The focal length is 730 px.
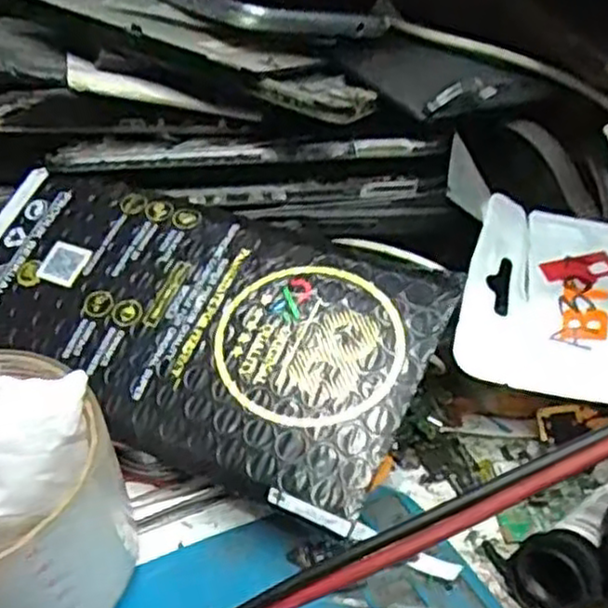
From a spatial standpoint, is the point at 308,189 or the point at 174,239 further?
the point at 308,189

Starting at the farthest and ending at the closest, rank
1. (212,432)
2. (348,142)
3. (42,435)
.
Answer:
(348,142) → (212,432) → (42,435)

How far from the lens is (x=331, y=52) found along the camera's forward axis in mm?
309

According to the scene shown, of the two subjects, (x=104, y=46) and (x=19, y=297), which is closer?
(x=19, y=297)

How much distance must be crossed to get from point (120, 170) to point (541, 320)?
16.0 cm

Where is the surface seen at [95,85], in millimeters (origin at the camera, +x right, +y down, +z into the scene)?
(-82, -83, 290)

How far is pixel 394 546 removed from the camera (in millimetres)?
150

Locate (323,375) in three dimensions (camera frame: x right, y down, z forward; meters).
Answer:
(0.005, 0.022, 0.220)

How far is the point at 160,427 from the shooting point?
21.8 cm

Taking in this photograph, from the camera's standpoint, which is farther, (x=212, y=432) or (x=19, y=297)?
(x=19, y=297)

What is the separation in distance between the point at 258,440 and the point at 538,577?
8.6 cm

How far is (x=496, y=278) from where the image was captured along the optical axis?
0.253 metres

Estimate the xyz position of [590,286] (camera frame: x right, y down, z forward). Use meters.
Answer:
(0.090, -0.004, 0.252)

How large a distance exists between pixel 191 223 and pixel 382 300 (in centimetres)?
7.4

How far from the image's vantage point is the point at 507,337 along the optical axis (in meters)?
0.239

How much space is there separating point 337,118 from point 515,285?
3.30 inches

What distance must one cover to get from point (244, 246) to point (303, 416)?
0.215 ft

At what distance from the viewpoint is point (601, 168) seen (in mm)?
277

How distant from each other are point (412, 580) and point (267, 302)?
3.79 inches

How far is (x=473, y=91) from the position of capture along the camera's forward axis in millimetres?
271

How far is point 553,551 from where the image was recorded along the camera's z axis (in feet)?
0.652

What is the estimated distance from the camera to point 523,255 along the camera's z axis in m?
0.261

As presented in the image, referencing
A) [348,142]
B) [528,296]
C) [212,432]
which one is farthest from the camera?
[348,142]
